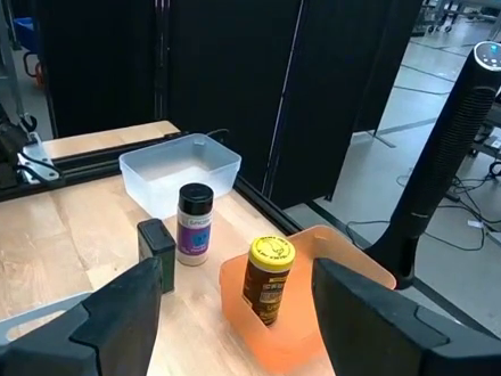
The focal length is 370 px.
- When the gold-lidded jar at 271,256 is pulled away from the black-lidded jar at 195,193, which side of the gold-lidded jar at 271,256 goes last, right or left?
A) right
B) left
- B)
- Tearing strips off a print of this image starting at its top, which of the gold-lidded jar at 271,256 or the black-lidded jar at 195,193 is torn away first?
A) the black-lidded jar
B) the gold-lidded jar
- A)
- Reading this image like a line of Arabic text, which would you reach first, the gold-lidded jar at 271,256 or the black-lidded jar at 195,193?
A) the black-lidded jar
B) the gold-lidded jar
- B)
